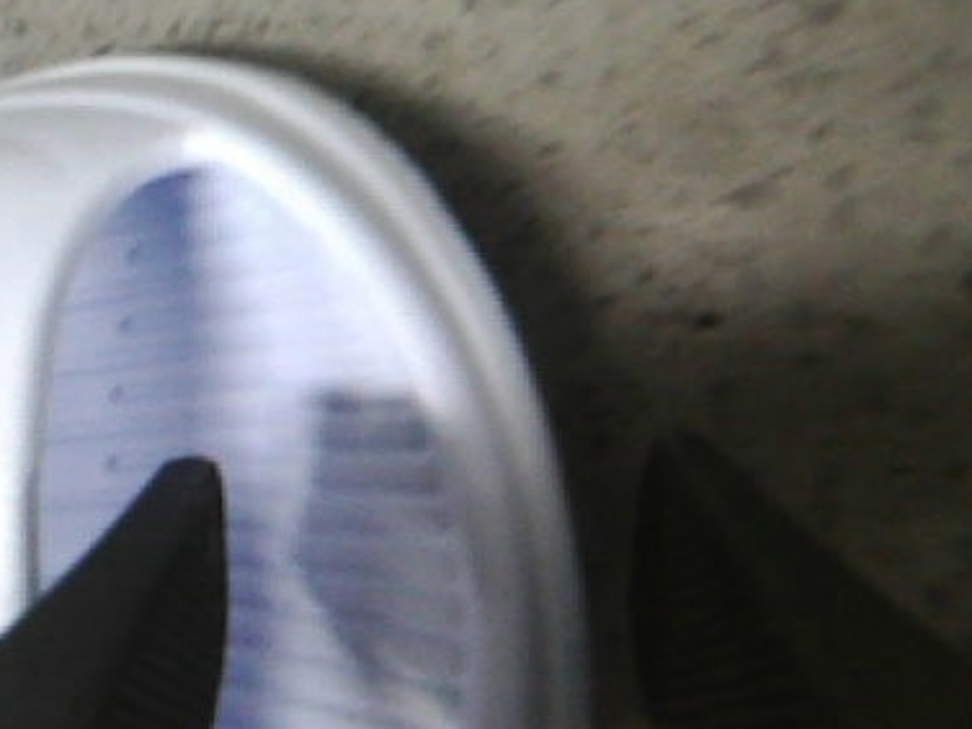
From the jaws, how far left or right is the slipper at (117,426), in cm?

Left by 3.6 cm.

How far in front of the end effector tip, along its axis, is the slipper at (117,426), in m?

0.025 m.

